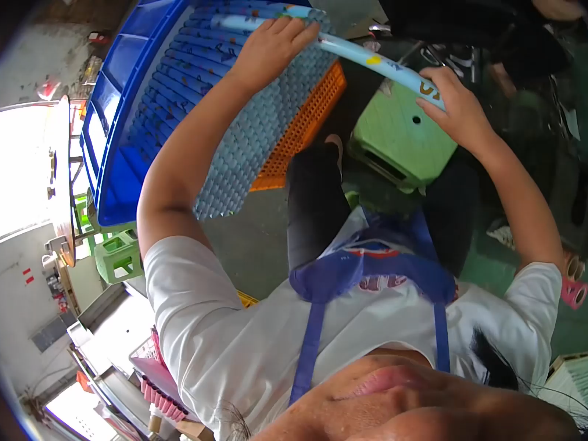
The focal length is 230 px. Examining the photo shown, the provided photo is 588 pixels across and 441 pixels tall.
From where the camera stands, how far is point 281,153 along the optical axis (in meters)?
0.899

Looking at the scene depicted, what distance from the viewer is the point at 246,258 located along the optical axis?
1.411 m

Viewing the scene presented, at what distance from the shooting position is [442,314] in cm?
19.8

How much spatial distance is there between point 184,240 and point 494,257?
136.3cm

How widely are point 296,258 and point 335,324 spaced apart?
0.363m

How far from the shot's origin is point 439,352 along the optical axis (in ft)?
0.523

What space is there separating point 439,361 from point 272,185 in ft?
3.259

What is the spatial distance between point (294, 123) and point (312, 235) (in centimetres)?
49.4

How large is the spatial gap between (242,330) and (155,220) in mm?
182

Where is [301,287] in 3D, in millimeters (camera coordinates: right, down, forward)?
(8, 82, 270)

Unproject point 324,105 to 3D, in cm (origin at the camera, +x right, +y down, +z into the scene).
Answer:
(13.4, -53.8, 95.7)

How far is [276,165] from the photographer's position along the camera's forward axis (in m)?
0.937

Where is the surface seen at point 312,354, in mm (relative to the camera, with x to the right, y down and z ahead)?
(15, 124, 183)

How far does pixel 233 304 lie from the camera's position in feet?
0.785

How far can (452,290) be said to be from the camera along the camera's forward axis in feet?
0.740

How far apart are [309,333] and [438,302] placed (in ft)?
0.500

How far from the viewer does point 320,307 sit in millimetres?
234

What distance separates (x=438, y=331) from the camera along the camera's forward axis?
0.181 m
